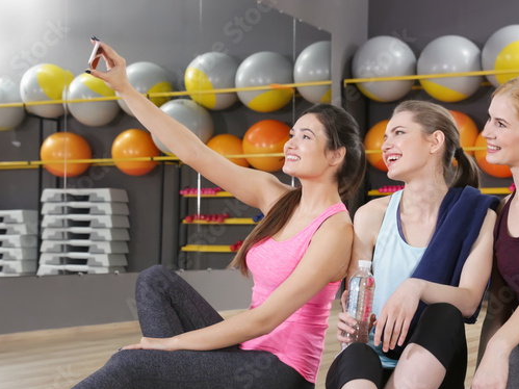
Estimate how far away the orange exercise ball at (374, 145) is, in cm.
646.9
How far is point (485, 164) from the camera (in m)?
6.092
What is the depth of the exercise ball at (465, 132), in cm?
623.4
